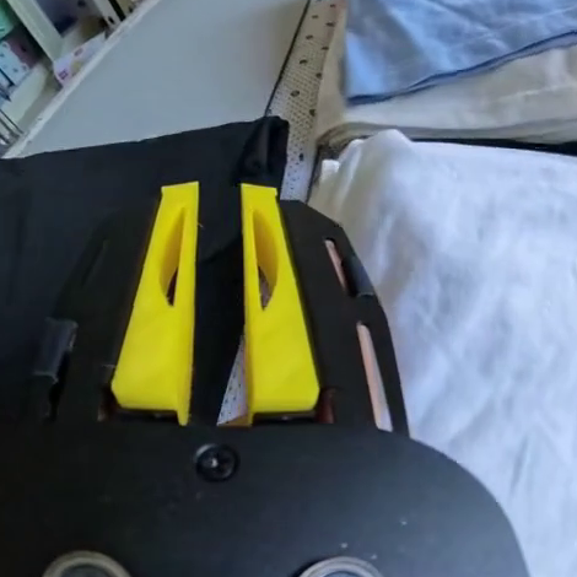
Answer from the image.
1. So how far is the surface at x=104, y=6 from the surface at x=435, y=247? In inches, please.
155.4 inches
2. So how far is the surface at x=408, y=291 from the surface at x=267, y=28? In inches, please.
32.5 inches
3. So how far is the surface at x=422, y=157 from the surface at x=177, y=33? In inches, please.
40.9 inches
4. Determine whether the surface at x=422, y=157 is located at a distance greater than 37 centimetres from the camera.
no
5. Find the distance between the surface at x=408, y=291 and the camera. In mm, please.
250 millimetres
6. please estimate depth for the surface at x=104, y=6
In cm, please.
233.6 centimetres
